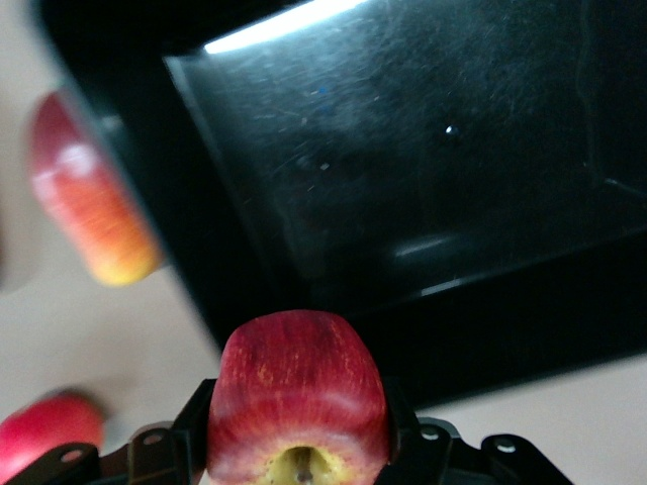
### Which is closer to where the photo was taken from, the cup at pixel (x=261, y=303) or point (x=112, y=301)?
not in the image

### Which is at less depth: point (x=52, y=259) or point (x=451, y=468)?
point (x=451, y=468)

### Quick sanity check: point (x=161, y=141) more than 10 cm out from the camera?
yes

